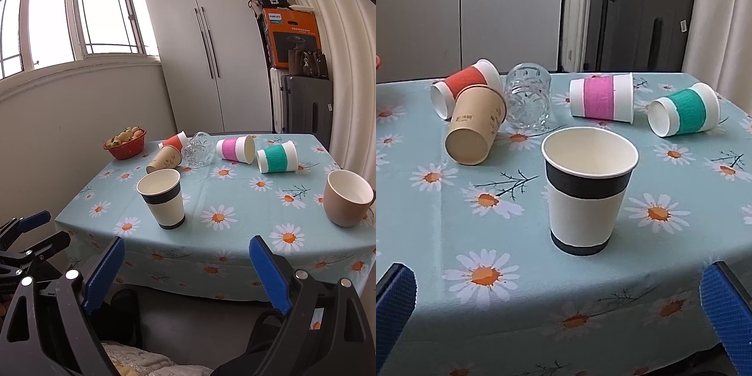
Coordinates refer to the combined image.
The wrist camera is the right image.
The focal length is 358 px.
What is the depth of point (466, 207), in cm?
34.5
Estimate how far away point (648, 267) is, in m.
0.294
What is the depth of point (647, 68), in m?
1.408
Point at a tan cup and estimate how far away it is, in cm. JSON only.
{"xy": [475, 132], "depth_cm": 37.8}
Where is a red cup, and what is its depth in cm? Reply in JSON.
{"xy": [456, 79], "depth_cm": 48.6}
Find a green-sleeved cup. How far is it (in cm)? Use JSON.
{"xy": [683, 108], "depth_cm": 47.2}
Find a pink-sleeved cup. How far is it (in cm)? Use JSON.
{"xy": [601, 97], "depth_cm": 49.6}
